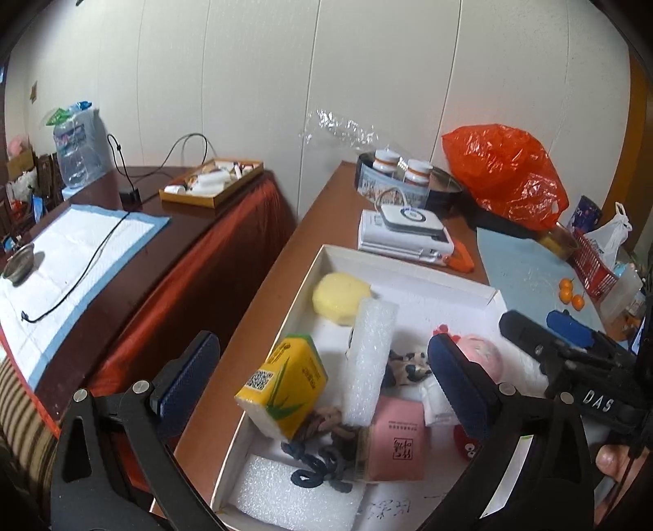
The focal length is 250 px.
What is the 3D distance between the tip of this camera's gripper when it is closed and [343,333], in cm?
13.4

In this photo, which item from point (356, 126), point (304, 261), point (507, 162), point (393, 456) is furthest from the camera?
point (356, 126)

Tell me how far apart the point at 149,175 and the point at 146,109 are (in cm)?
32.2

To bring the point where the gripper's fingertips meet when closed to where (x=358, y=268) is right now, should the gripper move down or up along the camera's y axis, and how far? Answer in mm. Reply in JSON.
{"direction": "up", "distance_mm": 33}

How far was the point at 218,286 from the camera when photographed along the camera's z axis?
0.521 meters

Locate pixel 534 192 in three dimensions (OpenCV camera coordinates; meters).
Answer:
(0.473, -0.168, 0.399)

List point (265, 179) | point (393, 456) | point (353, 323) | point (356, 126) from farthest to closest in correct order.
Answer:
1. point (265, 179)
2. point (356, 126)
3. point (353, 323)
4. point (393, 456)

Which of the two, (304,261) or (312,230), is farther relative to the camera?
(312,230)

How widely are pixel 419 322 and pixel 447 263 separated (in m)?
0.134

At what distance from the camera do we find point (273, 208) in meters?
0.776

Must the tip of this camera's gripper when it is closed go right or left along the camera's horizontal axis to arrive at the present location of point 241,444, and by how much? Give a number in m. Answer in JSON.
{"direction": "left", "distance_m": 0.058}

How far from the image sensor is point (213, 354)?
98 millimetres

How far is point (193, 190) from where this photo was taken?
23.16 inches

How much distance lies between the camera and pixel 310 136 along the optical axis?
0.611 metres

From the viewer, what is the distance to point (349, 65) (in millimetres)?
528

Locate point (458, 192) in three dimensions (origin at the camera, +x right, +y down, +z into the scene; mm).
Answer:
(288, -161, 468)

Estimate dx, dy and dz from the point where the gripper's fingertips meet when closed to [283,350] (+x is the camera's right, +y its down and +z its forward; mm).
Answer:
(-29, 26, 46)

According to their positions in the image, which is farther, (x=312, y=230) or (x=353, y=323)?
(x=312, y=230)

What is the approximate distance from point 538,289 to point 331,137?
60.1 cm

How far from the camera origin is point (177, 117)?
708 mm

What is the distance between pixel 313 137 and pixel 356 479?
69.3 centimetres

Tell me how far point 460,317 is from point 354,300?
0.503ft

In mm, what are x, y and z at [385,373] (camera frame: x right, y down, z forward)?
(52, 88, 191)

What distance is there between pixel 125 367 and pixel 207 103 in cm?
82.0

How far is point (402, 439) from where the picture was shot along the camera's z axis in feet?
0.482

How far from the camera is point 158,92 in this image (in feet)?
2.109

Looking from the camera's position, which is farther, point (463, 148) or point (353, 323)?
point (463, 148)
